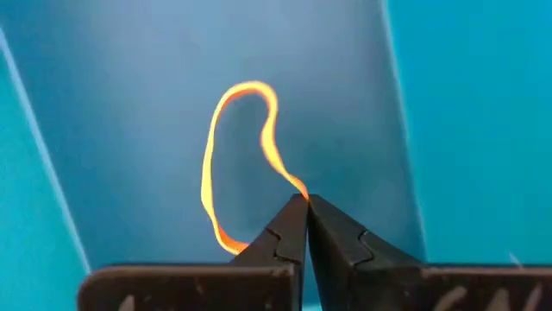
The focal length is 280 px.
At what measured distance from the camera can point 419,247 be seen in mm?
119

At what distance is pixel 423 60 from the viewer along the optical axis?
10.5 cm

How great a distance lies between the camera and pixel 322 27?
108mm

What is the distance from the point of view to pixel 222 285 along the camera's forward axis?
0.034 meters

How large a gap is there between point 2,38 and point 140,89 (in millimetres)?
69

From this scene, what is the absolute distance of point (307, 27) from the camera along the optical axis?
0.358ft

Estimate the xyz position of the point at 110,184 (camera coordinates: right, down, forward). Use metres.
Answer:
(-0.080, 0.013, 0.133)

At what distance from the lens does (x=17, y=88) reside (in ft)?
0.426

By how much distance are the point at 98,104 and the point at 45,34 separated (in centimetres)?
3.9

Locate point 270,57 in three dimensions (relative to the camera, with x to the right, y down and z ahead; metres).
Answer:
(-0.003, -0.040, 0.113)

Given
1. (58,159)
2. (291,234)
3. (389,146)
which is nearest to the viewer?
(291,234)

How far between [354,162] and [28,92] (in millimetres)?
153

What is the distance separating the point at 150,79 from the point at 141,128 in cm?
2.2

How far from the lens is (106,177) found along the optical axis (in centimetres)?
13.2

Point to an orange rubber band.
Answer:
[237, 164]

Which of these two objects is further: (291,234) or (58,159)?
(58,159)

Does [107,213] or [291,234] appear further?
[107,213]

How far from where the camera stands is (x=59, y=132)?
13.2 cm
